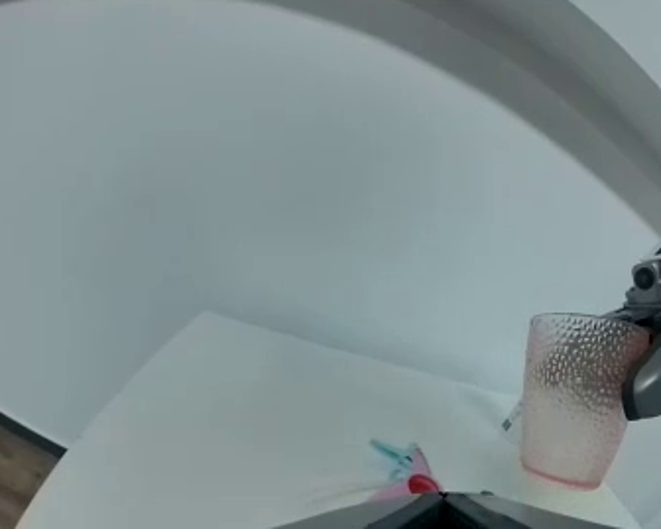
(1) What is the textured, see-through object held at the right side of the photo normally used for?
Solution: It is normally used for holding drinks.
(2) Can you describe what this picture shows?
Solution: A robotic gripper at the right holds a translucent pink textured cup over a white table, with a small pink, red and teal item lying near the bottom and plain pale walls behind.
(3) The surface at (227,439) — depth? (Unit: inches)
Solution: 12.0 inches
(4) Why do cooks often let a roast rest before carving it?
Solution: Resting helps the meat keep more of its juices when it is cut.
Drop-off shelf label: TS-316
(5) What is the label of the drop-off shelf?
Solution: The drop-off shelf is labelled TS-316.
(6) Do you think the surface at (540,528) or the cup located at (573,404) is closer to the camera?
Solution: the surface at (540,528)
